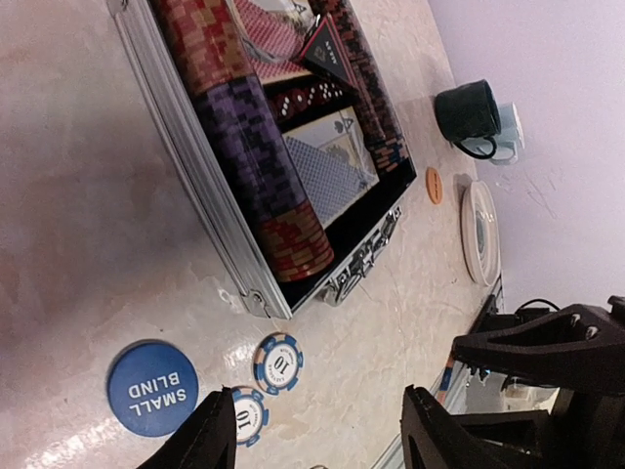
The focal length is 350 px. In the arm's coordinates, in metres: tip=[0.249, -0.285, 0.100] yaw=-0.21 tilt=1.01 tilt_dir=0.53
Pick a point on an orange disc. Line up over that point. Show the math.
Orange disc: pixel (433, 178)
Going straight down, the gripper lands at: (174, 359)
Gap right in the picture ~ 0.337 m
Gap up in the picture ~ 0.170 m
Picture right, in the arm's axes = (cos(yaw), sin(yaw)) = (cos(-0.21), sin(-0.21)) = (0.978, -0.208)
Picture up, in the arm's axes = (-sin(yaw), cos(yaw)) = (0.208, 0.978)
Move = gap right * picture right + gap up * picture up = 0.337 * (0.978, -0.208) + 0.170 * (0.208, 0.978) = (0.365, 0.096) m
New position = tip + move = (0.249, -0.285) + (0.365, 0.096) = (0.614, -0.189) m
Distance to move = sqrt(0.365**2 + 0.096**2) = 0.377 m
Lined up already (within 0.02 m)? 0.377 >= 0.02, so no
